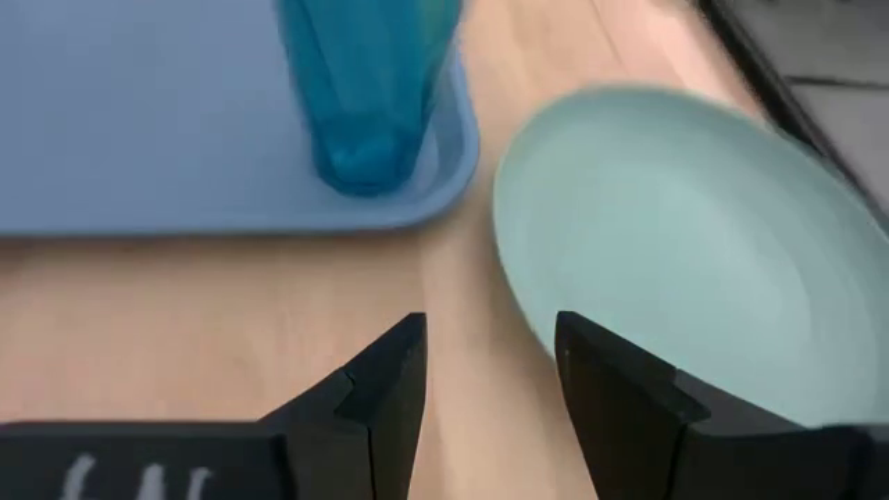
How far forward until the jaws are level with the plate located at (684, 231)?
Approx. 16.8 cm.

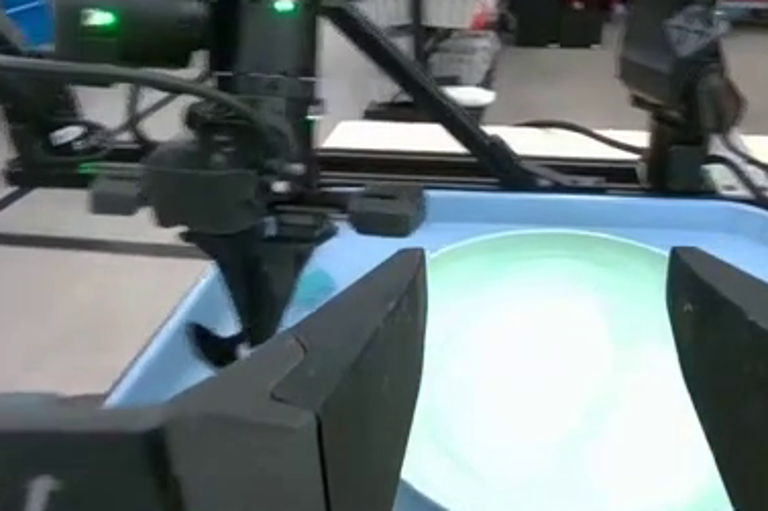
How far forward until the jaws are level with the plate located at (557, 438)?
Approx. 18.0 cm.

